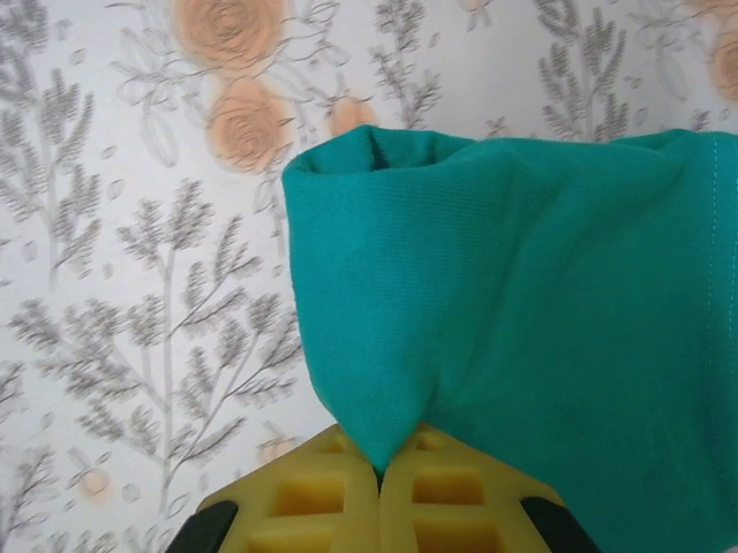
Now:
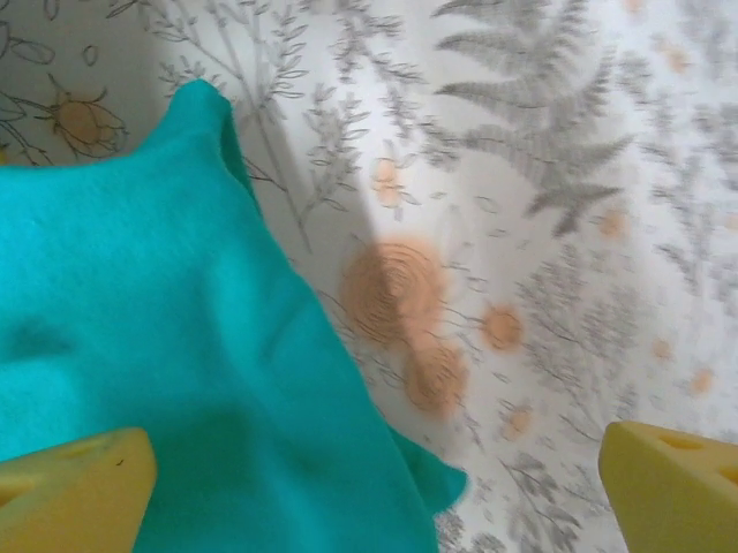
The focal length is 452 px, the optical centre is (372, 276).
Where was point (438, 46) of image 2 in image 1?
out of view
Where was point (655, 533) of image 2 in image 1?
on the gripper
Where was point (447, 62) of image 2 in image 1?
out of view
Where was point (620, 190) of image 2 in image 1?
out of view
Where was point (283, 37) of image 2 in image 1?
out of view
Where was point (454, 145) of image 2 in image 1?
out of view
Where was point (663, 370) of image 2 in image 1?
out of view
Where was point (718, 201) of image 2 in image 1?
out of view
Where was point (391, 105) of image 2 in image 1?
out of view
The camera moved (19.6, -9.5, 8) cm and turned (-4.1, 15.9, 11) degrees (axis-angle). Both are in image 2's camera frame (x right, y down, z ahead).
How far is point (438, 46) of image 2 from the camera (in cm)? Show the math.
Same point in image 1: out of view, so can't triangulate
Depth: about 18.0 cm
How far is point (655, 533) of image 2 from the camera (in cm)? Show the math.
Same point in image 1: it moves with the camera, so can't triangulate
Depth: about 7.8 cm
